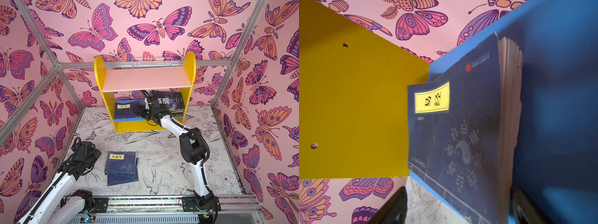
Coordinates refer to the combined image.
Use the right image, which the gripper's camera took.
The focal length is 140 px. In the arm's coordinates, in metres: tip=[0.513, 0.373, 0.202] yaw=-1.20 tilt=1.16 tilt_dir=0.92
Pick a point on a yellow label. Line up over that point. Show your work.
Yellow label: pixel (432, 99)
Going straight down, the gripper lands at: (477, 192)
Offset right in the image ≈ -0.058 m
Offset up in the image ≈ 0.100 m
Image right, in the arm's axes = (cos(yaw), sin(yaw)) = (cos(-1.20), sin(-1.20)) = (0.362, -0.932)
Image up, in the arm's axes = (-sin(yaw), cos(yaw)) = (0.932, 0.362)
Move = offset right * image right + offset up * image up = -0.058 * (0.362, -0.932) + 0.100 * (0.932, 0.362) = (0.072, 0.090) m
Goal = tip + move = (0.513, 0.373) + (0.072, 0.090) = (0.585, 0.463) m
Distance to move = sqrt(0.072^2 + 0.090^2) = 0.115 m
Already lined up (within 0.02 m)? 0.115 >= 0.02, so no
